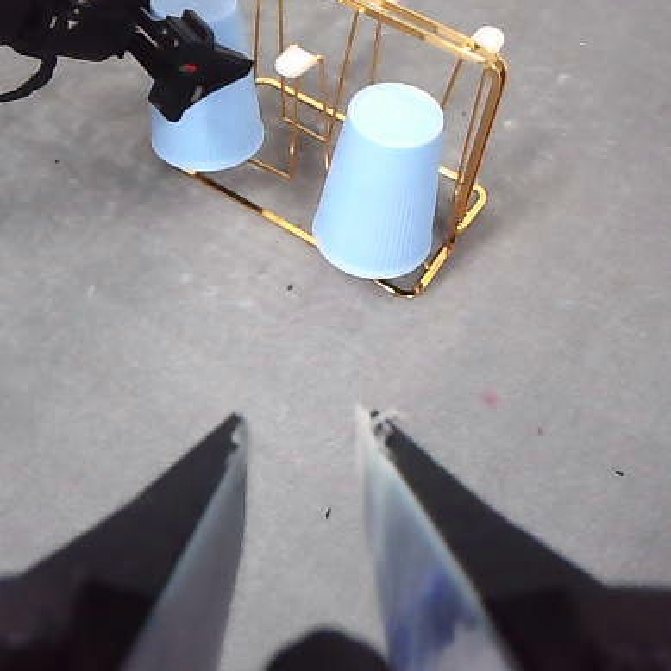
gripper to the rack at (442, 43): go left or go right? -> right
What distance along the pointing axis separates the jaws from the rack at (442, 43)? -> 35.3 centimeters
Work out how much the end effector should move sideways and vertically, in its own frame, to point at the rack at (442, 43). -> right by 7.3 centimeters, then up by 3.8 centimeters
